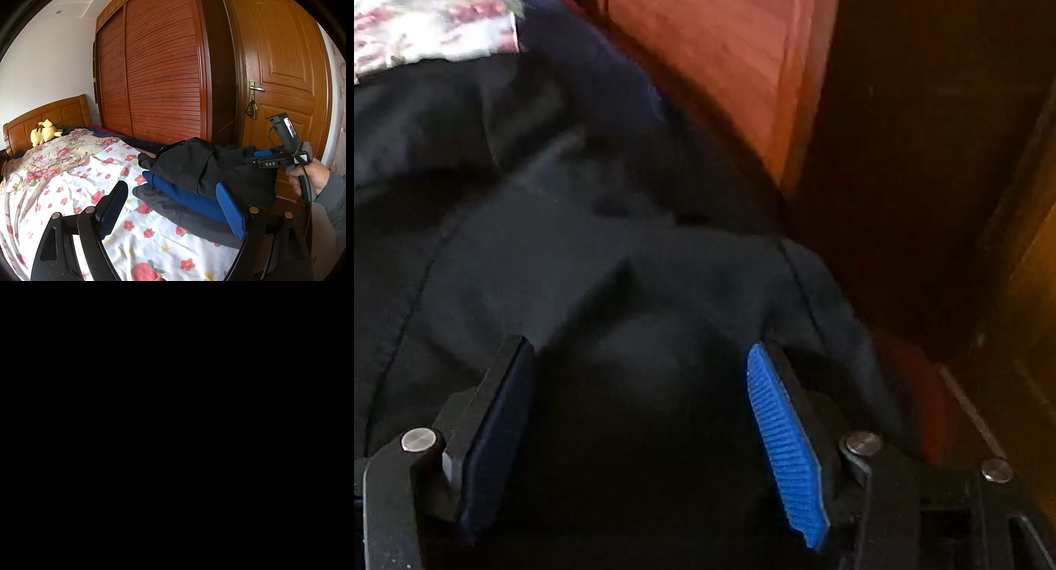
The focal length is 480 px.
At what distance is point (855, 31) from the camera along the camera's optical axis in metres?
0.359

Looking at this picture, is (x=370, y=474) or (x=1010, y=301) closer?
(x=370, y=474)

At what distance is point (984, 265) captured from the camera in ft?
2.632

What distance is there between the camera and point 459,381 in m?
0.125

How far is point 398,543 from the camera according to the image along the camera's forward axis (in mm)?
47

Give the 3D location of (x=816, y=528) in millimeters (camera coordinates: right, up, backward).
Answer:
(19, -40, -70)

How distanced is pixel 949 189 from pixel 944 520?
25.41 inches

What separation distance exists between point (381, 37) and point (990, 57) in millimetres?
1122

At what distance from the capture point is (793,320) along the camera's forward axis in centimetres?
14.7

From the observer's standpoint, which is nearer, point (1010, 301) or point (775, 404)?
point (775, 404)

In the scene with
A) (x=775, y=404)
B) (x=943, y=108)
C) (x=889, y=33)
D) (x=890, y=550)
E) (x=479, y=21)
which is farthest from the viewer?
(x=479, y=21)

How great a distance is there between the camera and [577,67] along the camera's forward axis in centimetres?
51.8

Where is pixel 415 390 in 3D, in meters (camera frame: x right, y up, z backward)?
(-0.083, -0.033, -0.119)

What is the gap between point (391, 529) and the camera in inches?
1.93

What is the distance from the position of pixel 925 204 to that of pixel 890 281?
0.500 ft

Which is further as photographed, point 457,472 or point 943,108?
point 943,108

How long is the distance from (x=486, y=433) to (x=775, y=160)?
1.452 feet

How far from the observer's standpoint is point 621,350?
13.5 centimetres

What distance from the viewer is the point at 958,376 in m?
0.923

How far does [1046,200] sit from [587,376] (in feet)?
2.668

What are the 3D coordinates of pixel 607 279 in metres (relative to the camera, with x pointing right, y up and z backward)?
(-0.030, 0.002, -0.148)

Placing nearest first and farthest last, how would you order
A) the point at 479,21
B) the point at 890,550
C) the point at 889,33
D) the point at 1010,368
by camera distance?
the point at 890,550
the point at 889,33
the point at 479,21
the point at 1010,368

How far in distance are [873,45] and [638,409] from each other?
39.6cm
